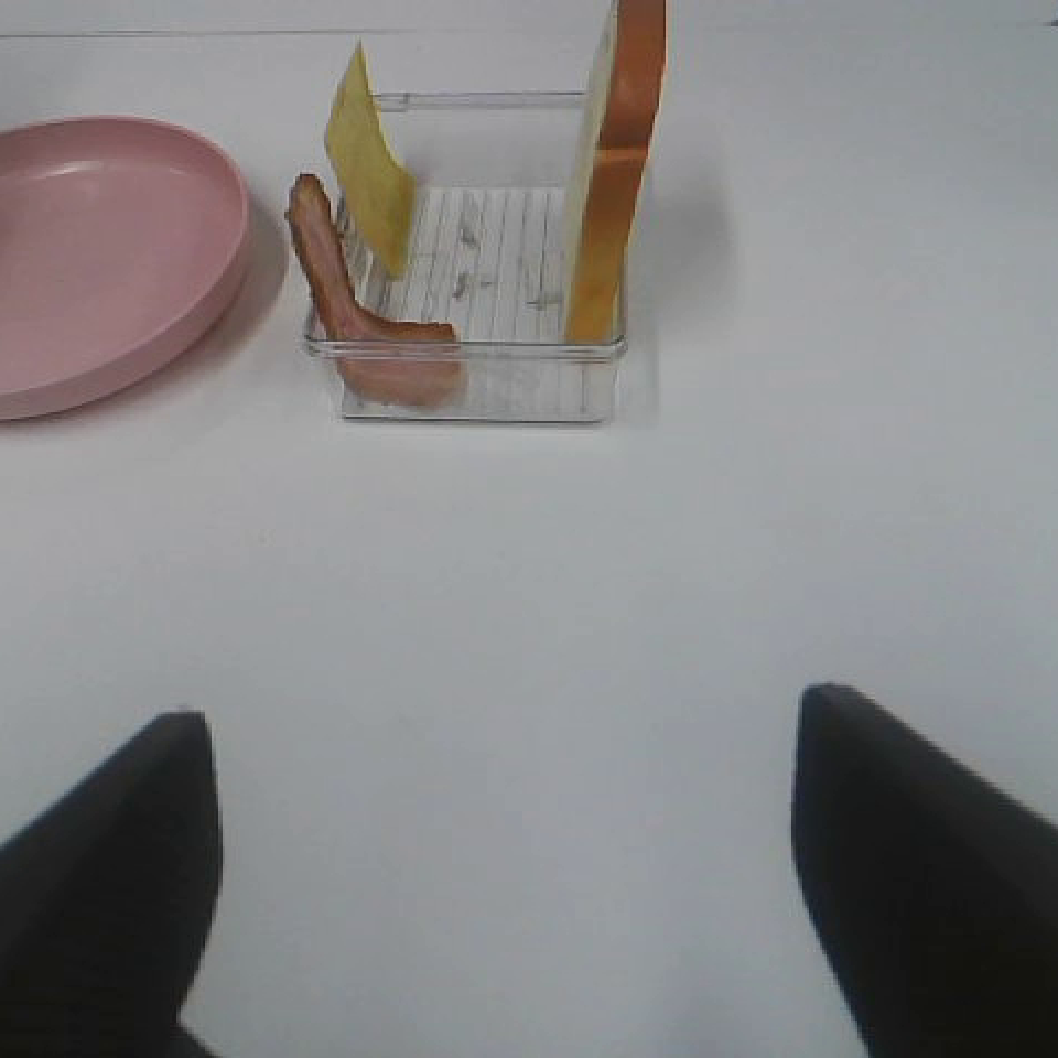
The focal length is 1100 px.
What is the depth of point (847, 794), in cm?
10.4
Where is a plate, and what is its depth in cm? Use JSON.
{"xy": [38, 265], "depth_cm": 55.4}
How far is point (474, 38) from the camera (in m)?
0.684
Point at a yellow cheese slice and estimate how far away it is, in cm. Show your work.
Pixel: (378, 186)
Edge pixels: (340, 90), (407, 262)
Size in pixels = √((407 − 340)² + (262 − 90)²) = 185 px
True size ≈ 8.9 cm
Depth = focal length × true size ÷ size in pixels = 1100 × 8.9 ÷ 185 = 52.9 cm
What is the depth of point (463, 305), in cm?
52.7
